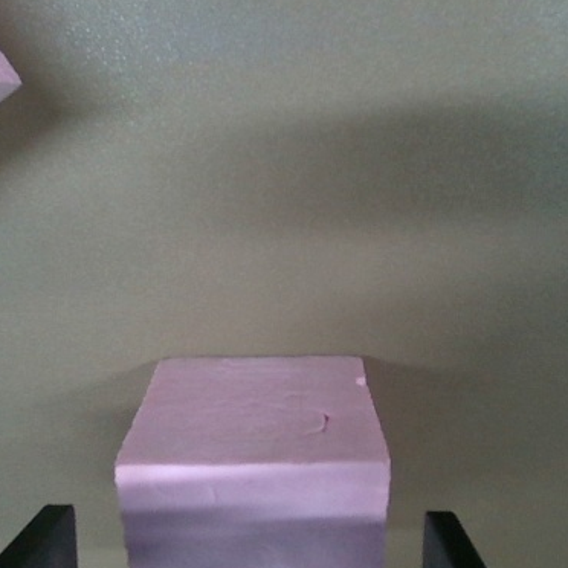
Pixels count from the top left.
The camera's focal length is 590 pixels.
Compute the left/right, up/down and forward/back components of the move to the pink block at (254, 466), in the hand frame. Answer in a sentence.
Move the gripper 0.3cm to the right, 3.1cm up and 2.8cm back.

